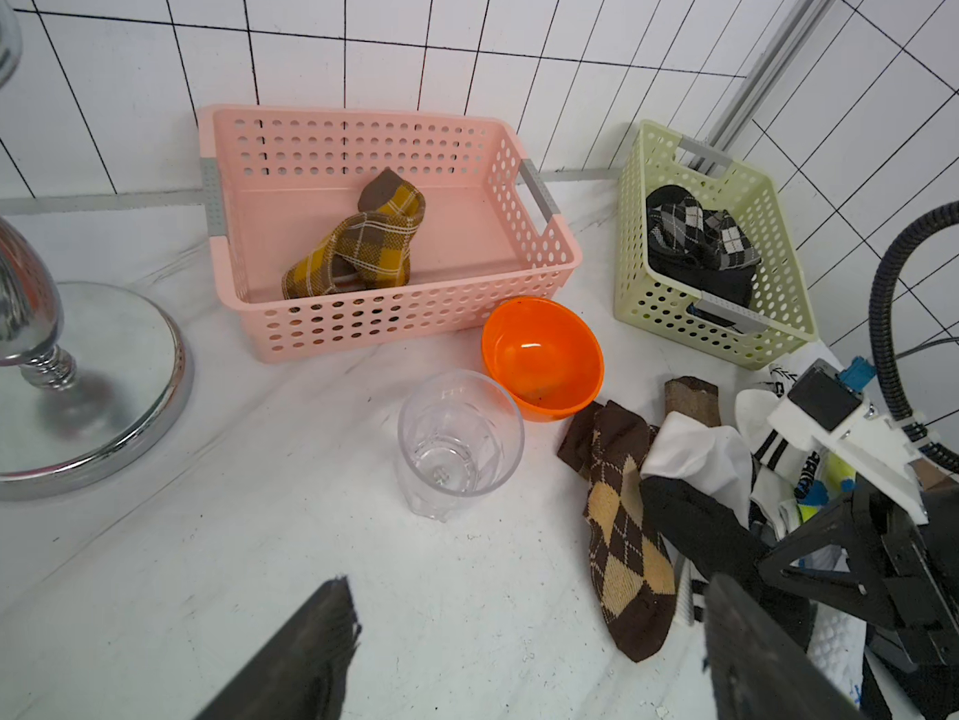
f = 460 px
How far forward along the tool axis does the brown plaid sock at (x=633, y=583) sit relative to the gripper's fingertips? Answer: 17.6 centimetres
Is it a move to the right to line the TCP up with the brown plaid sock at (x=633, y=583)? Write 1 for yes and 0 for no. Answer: 1
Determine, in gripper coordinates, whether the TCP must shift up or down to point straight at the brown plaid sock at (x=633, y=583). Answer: down
